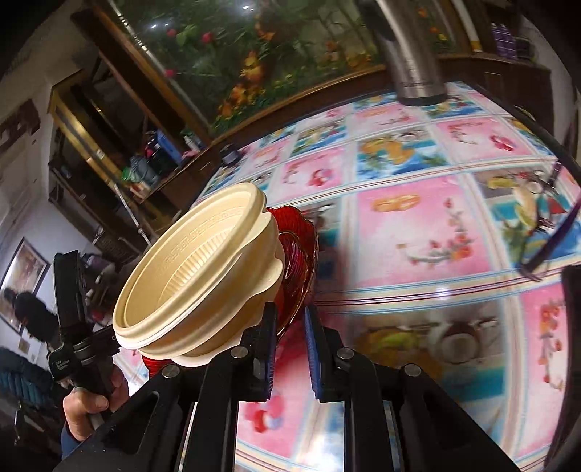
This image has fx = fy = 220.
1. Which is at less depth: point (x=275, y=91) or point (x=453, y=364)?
point (x=453, y=364)
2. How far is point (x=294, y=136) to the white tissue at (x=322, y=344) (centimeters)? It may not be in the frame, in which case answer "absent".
absent
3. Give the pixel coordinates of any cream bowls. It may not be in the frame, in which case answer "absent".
(x=203, y=275)
